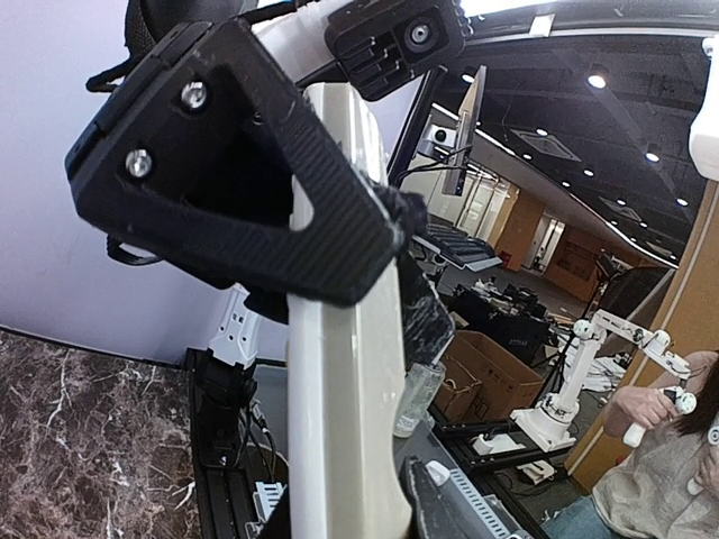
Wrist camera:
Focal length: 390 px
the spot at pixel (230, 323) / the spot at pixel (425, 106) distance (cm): 54.0
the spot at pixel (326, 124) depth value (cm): 8.2
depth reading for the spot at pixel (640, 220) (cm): 437.6
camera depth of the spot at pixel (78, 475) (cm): 35.8
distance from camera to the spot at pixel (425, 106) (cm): 70.0
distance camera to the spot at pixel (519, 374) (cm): 193.7
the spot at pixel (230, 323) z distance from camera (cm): 49.0
